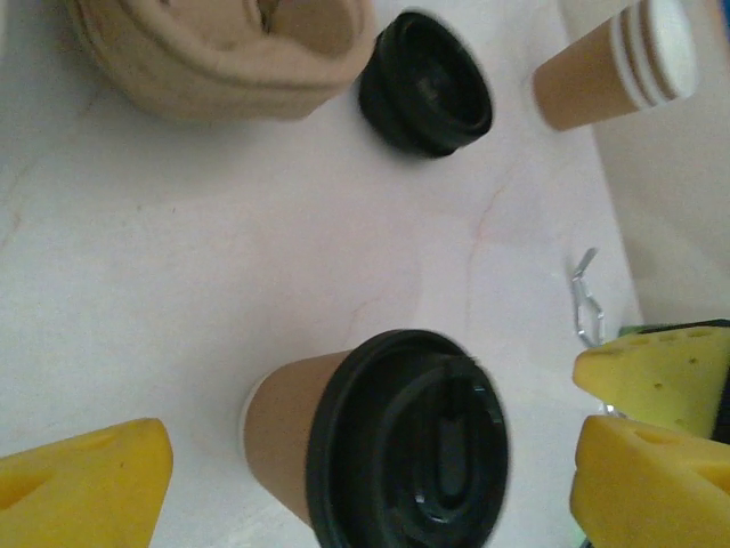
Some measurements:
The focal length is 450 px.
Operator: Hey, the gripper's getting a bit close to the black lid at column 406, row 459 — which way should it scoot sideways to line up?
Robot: right
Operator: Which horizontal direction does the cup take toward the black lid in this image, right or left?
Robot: left
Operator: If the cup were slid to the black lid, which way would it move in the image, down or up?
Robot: down
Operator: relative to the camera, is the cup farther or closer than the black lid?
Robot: farther
